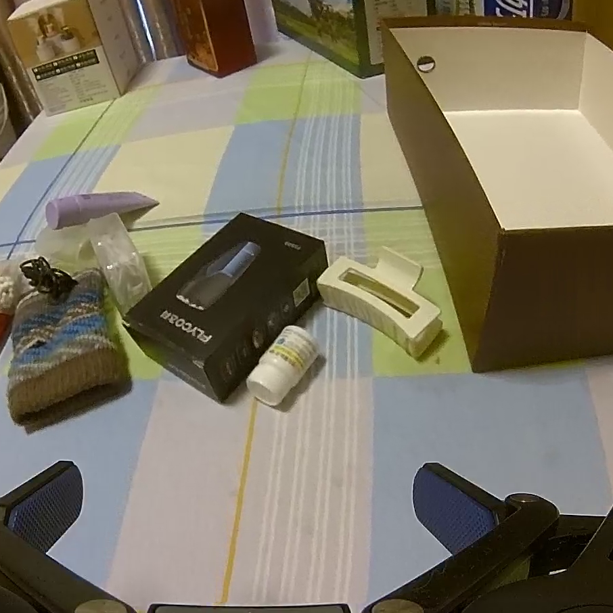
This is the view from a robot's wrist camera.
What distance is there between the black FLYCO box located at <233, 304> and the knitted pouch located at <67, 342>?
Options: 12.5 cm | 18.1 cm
12.5 cm

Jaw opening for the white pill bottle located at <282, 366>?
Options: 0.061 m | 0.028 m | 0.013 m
0.028 m

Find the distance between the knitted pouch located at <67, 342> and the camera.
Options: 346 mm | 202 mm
346 mm

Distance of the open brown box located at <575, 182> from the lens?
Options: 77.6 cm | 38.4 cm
38.4 cm

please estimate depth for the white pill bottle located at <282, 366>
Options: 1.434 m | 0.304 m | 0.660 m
0.304 m

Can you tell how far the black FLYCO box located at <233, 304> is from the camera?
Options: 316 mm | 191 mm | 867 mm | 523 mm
316 mm

